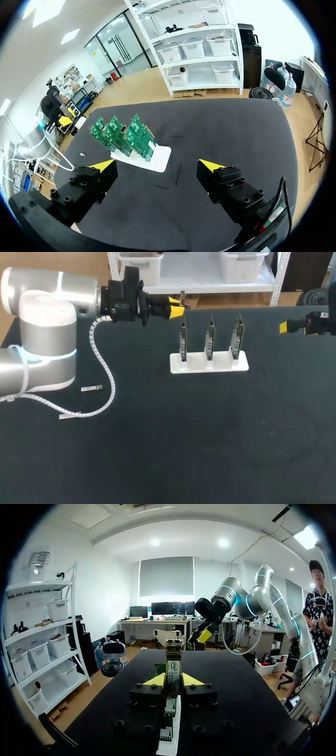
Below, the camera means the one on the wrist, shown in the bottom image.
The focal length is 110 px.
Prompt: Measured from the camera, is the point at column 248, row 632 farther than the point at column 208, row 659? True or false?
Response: true

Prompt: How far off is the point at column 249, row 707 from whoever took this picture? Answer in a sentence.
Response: Measured from the camera, the point at column 249, row 707 is 23cm away.

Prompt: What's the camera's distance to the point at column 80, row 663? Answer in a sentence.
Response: The range from the camera to the point at column 80, row 663 is 115cm.

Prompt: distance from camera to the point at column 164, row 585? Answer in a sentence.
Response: The distance between the camera and the point at column 164, row 585 comes out to 300cm.

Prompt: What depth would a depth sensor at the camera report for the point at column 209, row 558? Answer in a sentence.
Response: The range from the camera to the point at column 209, row 558 is 261cm.

